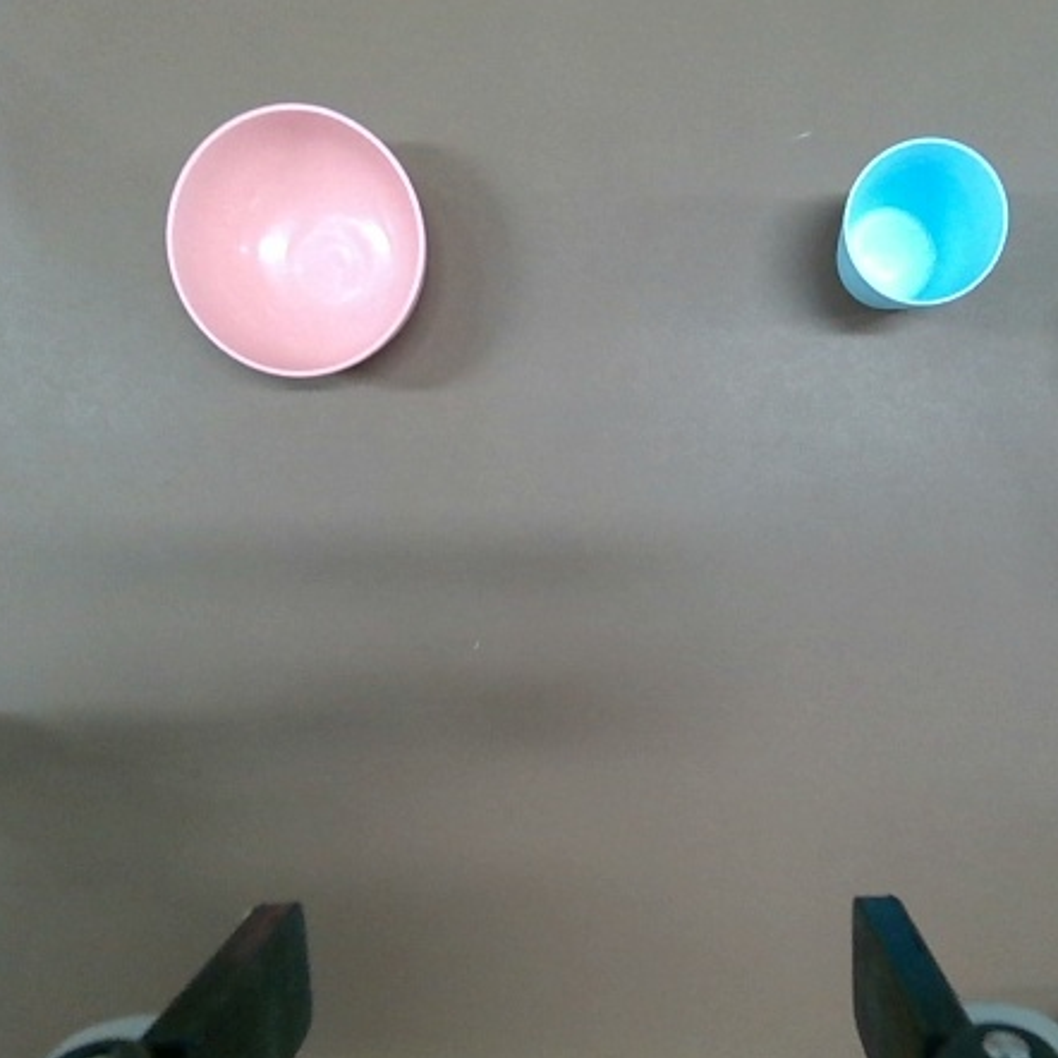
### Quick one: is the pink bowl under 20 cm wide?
yes

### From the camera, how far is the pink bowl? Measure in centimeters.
approx. 50.3 cm

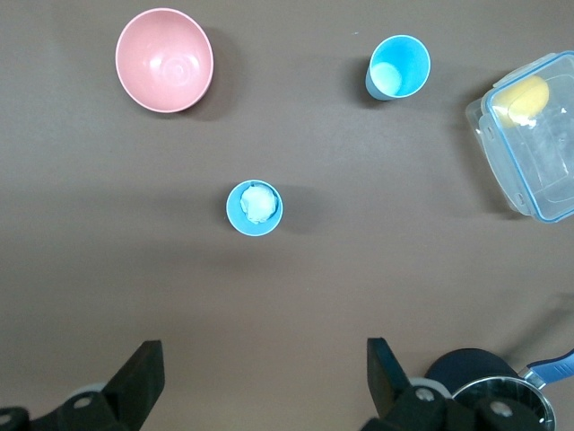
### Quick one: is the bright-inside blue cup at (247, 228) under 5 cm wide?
no

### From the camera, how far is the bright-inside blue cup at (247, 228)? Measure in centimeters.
approx. 52.0 cm

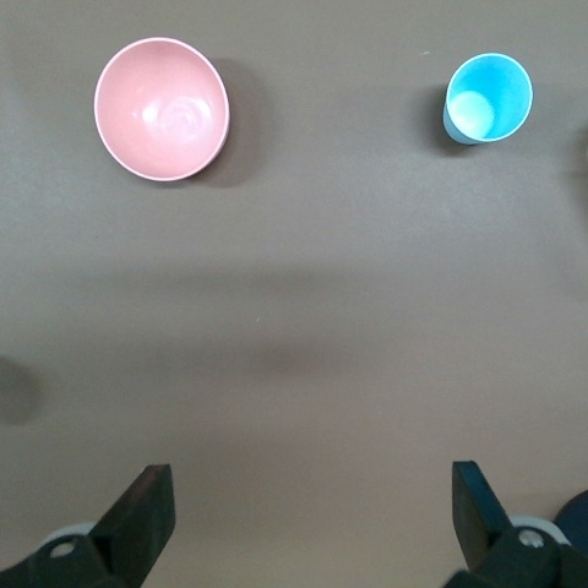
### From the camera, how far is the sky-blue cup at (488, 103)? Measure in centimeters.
approx. 49.6 cm

